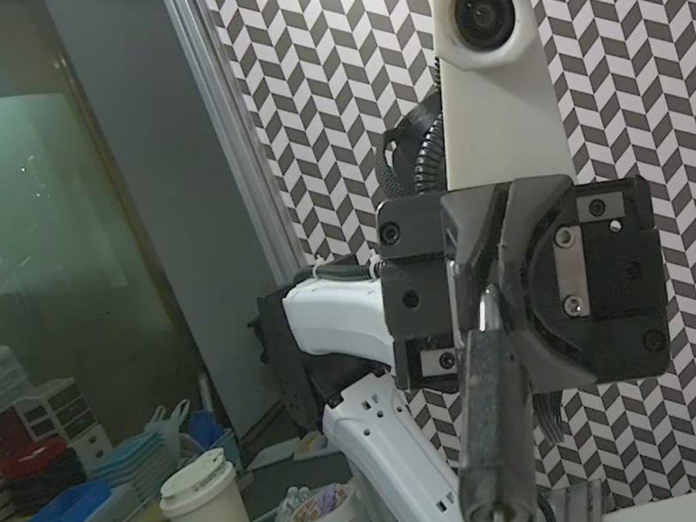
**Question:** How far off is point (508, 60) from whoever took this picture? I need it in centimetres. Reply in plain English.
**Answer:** The camera sees point (508, 60) at a depth of 19.6 centimetres.

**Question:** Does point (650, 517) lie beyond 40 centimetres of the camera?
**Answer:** yes

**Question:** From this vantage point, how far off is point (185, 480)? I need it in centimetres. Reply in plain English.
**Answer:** Point (185, 480) sits 85.3 centimetres from the camera.

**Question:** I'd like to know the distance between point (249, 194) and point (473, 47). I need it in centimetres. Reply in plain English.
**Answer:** The direct distance between point (249, 194) and point (473, 47) works out to 64.6 centimetres.

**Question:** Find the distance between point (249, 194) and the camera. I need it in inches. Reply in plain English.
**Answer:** The range from the camera to point (249, 194) is 32.5 inches.

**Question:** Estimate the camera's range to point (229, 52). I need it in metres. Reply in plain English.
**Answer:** Looking through the camera, point (229, 52) is about 0.786 metres away.

